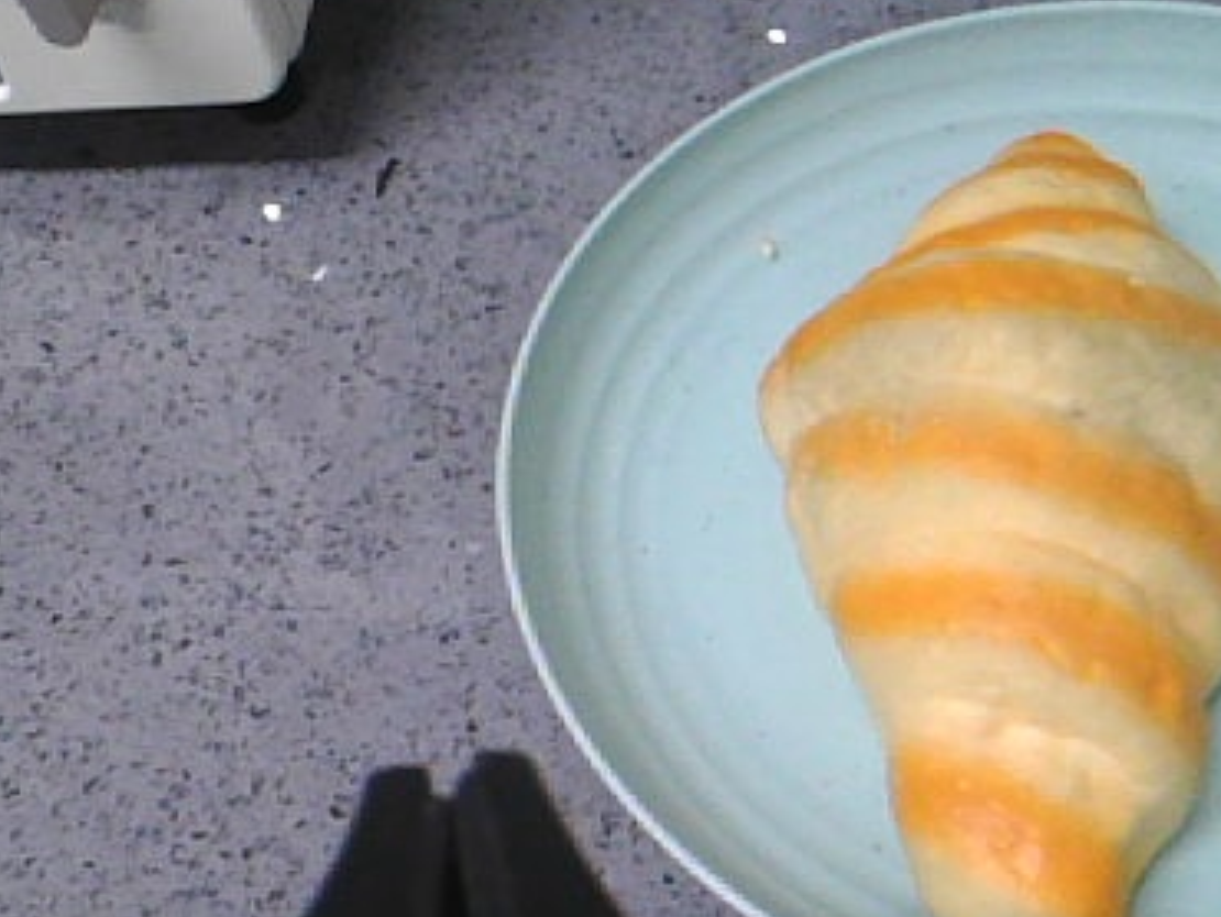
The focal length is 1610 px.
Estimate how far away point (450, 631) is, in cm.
29.6
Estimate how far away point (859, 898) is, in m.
0.248
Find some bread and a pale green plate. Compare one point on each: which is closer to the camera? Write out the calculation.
Bread: at (1044, 529), depth ≈ 23.6 cm
Pale green plate: at (658, 483), depth ≈ 30.1 cm
Comparison: 23.6 < 30.1
Answer: bread
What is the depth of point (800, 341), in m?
0.271
